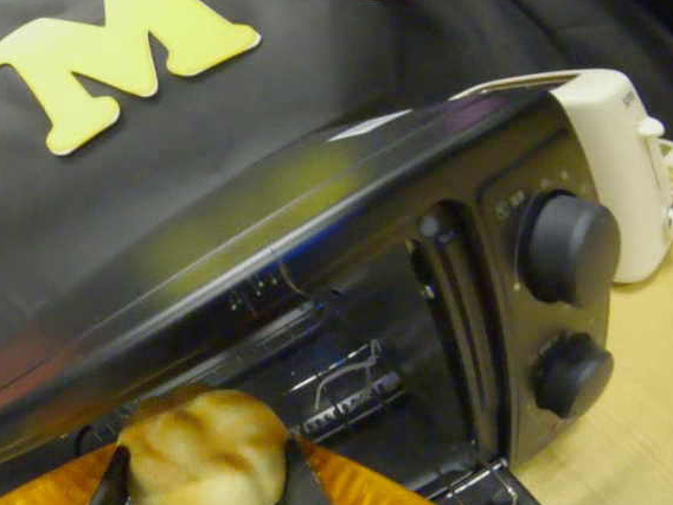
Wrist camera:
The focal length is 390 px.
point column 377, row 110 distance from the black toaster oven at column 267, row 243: 49.5cm
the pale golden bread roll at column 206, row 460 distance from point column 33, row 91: 57.7cm
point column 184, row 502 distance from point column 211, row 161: 42.9cm
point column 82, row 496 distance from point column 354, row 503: 8.3cm
